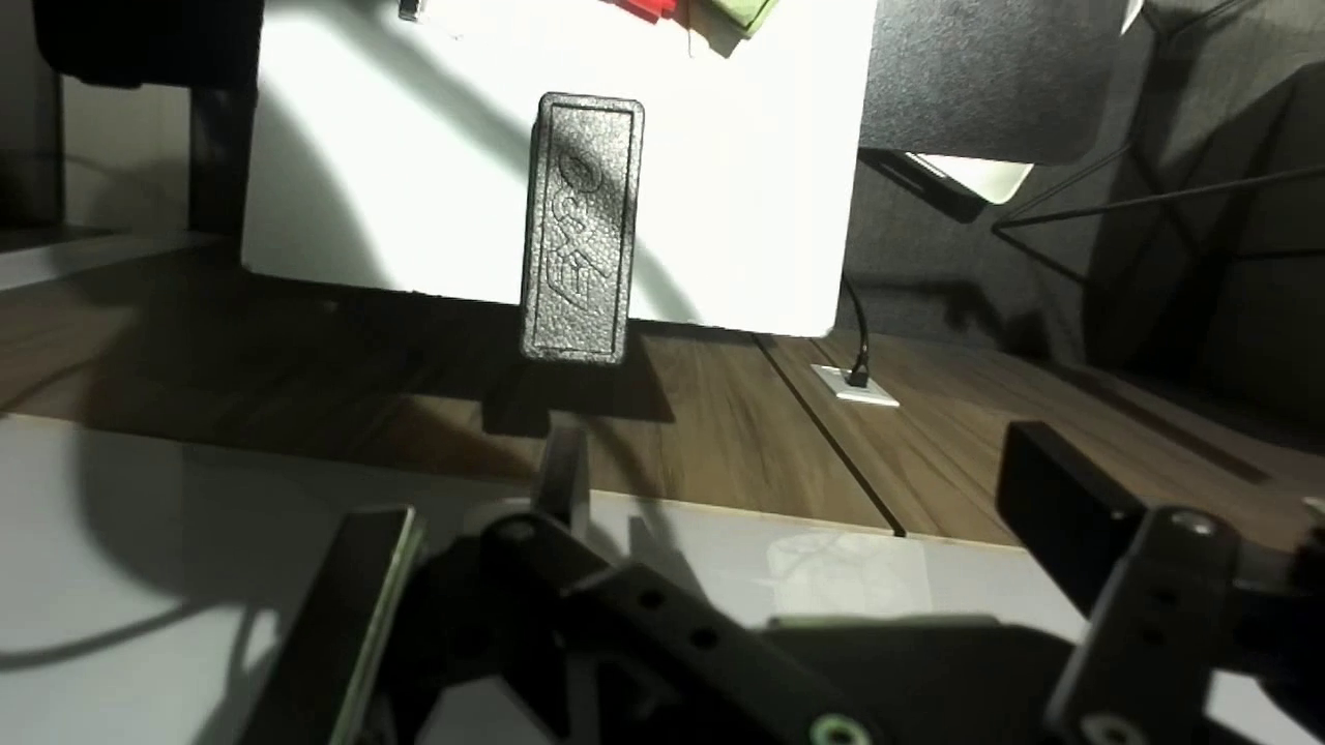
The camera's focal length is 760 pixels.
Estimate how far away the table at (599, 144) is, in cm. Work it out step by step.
Physical span ≈ 29.9 cm
Edges: (258, 110), (855, 170)
Apparent span = √((855 - 258)² + (170 - 110)²) = 600 px
Distance = focal length × physical span / apparent span = 760 × 29.9 / 600 = 37.9 cm
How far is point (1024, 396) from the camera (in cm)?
115.6
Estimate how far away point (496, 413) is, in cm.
71.3
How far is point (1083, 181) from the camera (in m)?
1.414
